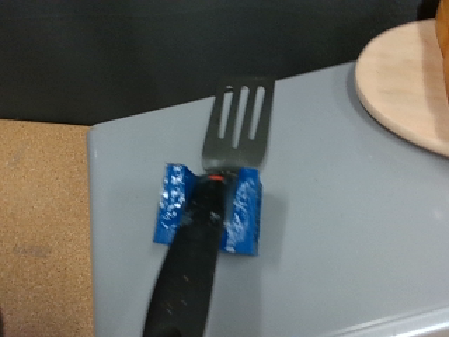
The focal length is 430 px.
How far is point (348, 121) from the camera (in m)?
0.28
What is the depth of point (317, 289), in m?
0.23
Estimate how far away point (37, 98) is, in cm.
61.6
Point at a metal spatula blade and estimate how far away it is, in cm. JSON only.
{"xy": [222, 156], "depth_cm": 27.9}
